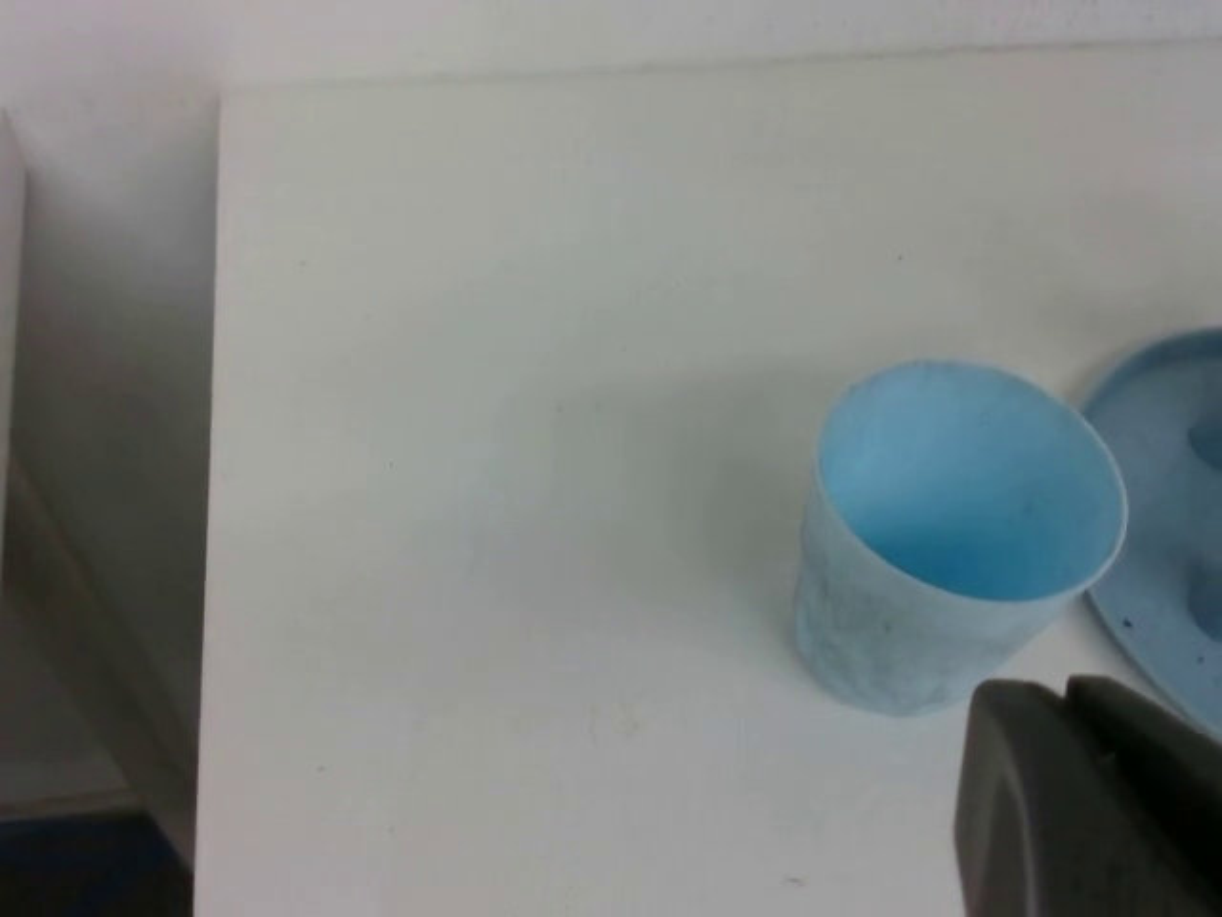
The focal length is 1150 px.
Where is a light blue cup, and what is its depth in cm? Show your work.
Position in the image: (953, 533)
Endpoints: (929, 712), (993, 368)
Size in the image = √((993 − 929)² + (712 − 368)²) = 350 px
Real size ≈ 10.9 cm
Depth = focal length × real size ÷ size in the image = 1150 × 10.9 ÷ 350 = 35.8 cm
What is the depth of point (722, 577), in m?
0.399
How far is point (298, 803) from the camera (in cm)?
34.1
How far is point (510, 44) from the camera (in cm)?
53.2
